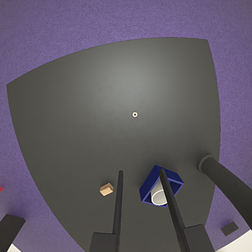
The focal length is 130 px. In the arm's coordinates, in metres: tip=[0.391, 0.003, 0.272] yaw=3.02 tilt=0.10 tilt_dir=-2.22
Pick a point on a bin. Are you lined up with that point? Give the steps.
Bin: pixel (153, 180)
Spot straight below the gripper: (128, 122)
Gap right in the picture ≈ 0.076 m
Gap up in the picture ≈ -0.185 m
Picture right, in the arm's axes = (cos(yaw), sin(yaw)) = (cos(3.02), sin(3.02)) = (-0.993, 0.121)
Picture up, in the arm's axes = (-sin(yaw), cos(yaw)) = (-0.121, -0.993)
Move = gap right · picture right + gap up · picture up = 0.076 · (-0.993, 0.121) + (-0.185) · (-0.121, -0.993) = (-0.053, 0.193) m
Target = tip + move = (0.391, 0.003) + (-0.053, 0.193) = (0.338, 0.196) m
Distance to move = √((-0.053)² + 0.193²) = 0.200 m
Lined up (within 0.02 m)? 0.200 ≥ 0.02, so no
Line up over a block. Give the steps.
Block: pixel (106, 189)
Spot straight below the gripper: (128, 122)
Gap right in the picture ≈ -0.091 m
Gap up in the picture ≈ -0.238 m
Picture right, in the arm's axes = (cos(yaw), sin(yaw)) = (cos(3.02), sin(3.02)) = (-0.993, 0.121)
Picture up, in the arm's axes = (-sin(yaw), cos(yaw)) = (-0.121, -0.993)
Move = gap right · picture right + gap up · picture up = -0.091 · (-0.993, 0.121) + (-0.238) · (-0.121, -0.993) = (0.119, 0.225) m
Target = tip + move = (0.391, 0.003) + (0.119, 0.225) = (0.510, 0.228) m
Distance to move = √(0.119² + 0.225²) = 0.255 m
Lined up already (within 0.02 m)? 0.255 ≥ 0.02, so no
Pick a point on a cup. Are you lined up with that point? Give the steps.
Cup: pixel (159, 195)
Spot straight below the gripper: (128, 122)
Gap right in the picture ≈ 0.103 m
Gap up in the picture ≈ -0.266 m
Picture right, in the arm's axes = (cos(yaw), sin(yaw)) = (cos(3.02), sin(3.02)) = (-0.993, 0.121)
Picture up, in the arm's axes = (-sin(yaw), cos(yaw)) = (-0.121, -0.993)
Move = gap right · picture right + gap up · picture up = 0.103 · (-0.993, 0.121) + (-0.266) · (-0.121, -0.993) = (-0.070, 0.277) m
Target = tip + move = (0.391, 0.003) + (-0.070, 0.277) = (0.321, 0.280) m
Distance to move = √((-0.070)² + 0.277²) = 0.286 m
Lined up (within 0.02 m)? 0.286 ≥ 0.02, so no
